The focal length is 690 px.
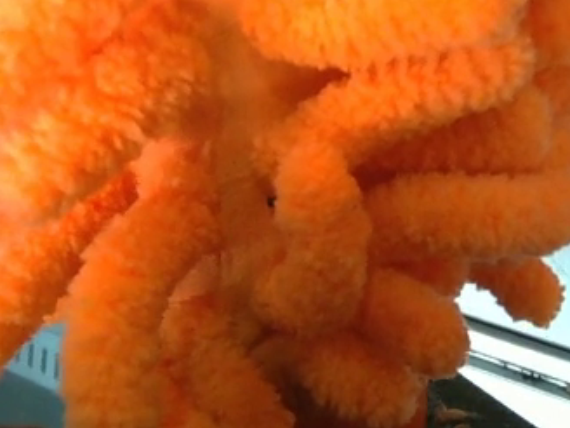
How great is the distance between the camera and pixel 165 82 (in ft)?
0.216

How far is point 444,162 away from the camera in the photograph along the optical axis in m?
0.071

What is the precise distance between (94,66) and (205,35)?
0.035 feet

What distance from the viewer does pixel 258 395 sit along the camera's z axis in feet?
0.232

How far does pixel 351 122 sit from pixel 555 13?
24 millimetres

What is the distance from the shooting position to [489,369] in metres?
0.314

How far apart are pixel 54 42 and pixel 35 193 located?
0.014m

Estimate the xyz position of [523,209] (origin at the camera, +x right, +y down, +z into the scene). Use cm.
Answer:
(2.5, 0.0, 6.9)

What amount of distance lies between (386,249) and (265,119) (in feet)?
0.060

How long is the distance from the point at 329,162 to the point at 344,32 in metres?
0.012

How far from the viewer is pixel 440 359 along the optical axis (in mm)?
69

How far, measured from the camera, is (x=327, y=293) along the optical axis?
0.068 m

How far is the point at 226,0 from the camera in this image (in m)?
0.067

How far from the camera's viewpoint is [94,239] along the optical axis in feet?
0.239

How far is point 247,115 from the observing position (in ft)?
0.231

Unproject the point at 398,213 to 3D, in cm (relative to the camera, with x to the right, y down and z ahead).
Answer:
(1.2, 0.0, 7.0)

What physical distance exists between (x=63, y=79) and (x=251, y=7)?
1.9 cm

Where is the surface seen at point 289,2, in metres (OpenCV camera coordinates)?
(0.001, -0.020, 0.065)
